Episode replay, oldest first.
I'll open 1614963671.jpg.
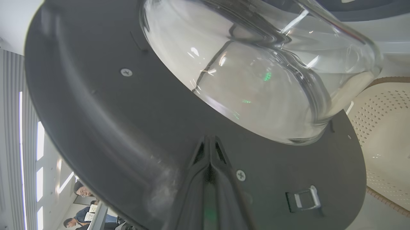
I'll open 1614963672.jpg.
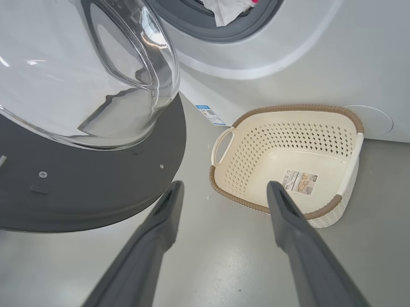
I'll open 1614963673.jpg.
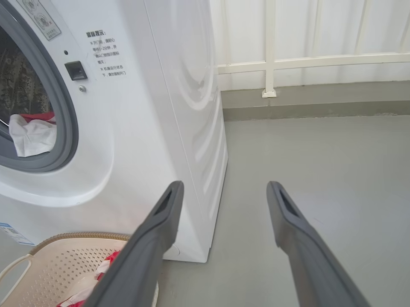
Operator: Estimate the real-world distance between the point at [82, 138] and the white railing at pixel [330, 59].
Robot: About 44 inches apart.
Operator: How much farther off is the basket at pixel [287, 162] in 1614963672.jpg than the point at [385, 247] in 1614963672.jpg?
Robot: I'd say 8 inches.
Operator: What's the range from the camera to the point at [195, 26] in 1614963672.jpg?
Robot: Somewhere near 17 inches.
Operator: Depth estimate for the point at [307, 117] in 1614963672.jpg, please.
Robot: Estimated at 17 inches.
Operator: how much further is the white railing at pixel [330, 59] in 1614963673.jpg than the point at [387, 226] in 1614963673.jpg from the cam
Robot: My estimate is 20 inches.
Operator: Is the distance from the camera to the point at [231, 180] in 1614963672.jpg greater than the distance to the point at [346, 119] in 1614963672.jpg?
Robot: yes
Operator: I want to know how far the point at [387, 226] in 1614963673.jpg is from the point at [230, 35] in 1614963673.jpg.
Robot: It comes to 41 inches.
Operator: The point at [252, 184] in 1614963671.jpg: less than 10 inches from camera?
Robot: yes
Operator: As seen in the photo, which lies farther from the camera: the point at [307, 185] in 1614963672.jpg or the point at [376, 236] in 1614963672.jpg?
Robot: Looks like the point at [307, 185] in 1614963672.jpg.
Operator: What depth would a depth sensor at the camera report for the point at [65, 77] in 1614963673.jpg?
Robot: Roughly 11 inches.
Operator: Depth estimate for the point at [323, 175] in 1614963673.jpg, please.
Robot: Depth: 27 inches.
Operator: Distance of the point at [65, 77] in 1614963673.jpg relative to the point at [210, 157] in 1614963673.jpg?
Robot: About 14 inches.
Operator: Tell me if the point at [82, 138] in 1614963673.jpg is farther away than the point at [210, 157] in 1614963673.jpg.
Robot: no
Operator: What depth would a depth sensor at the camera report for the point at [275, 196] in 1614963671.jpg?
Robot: Maybe 5 inches.
